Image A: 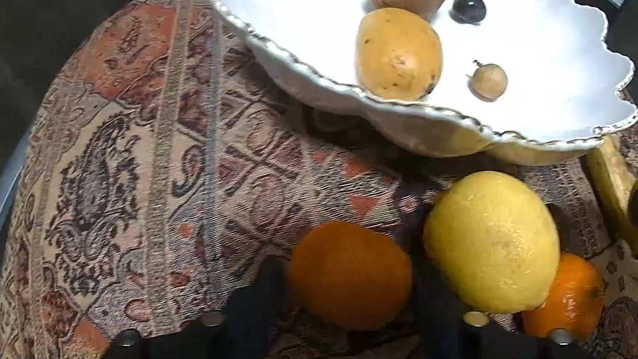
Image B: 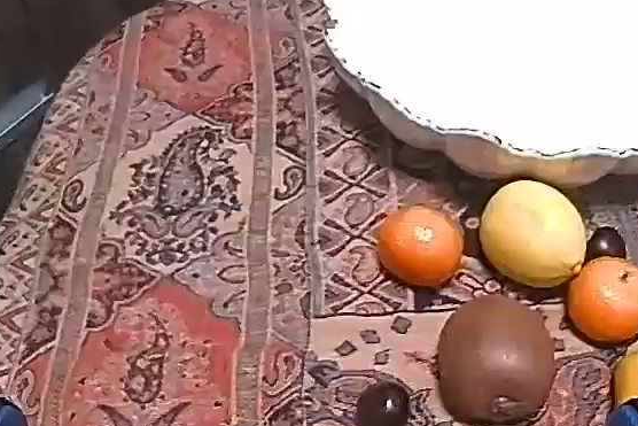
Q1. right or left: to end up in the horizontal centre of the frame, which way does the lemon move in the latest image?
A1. left

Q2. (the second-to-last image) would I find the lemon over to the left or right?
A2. right

